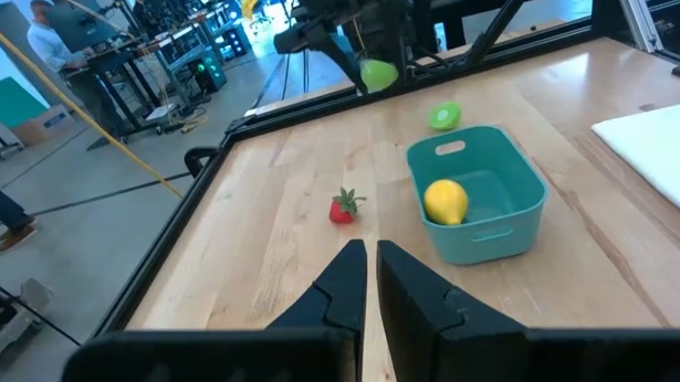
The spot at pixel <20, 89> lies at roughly 4.65 m from the camera.
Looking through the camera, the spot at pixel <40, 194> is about 3.55 m away.
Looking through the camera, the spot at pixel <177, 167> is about 2.97 m away.
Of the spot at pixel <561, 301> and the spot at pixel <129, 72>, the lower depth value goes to the spot at pixel <561, 301>.
